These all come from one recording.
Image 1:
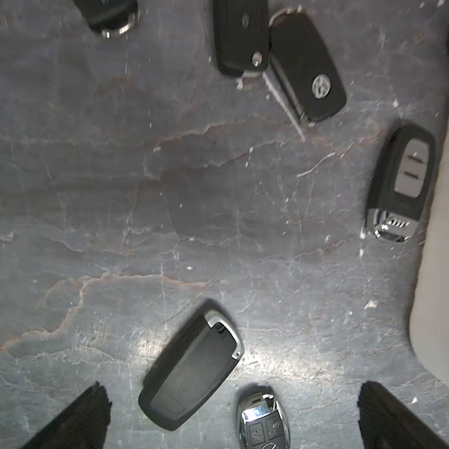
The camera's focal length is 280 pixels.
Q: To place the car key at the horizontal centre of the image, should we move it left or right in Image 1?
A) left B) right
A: A) left
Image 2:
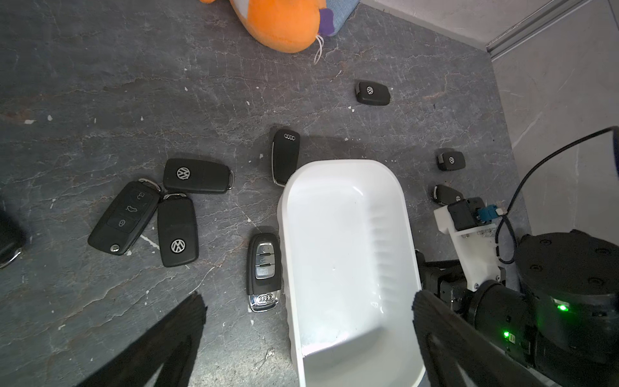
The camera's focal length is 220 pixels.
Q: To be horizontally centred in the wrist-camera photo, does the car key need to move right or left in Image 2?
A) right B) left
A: A) right
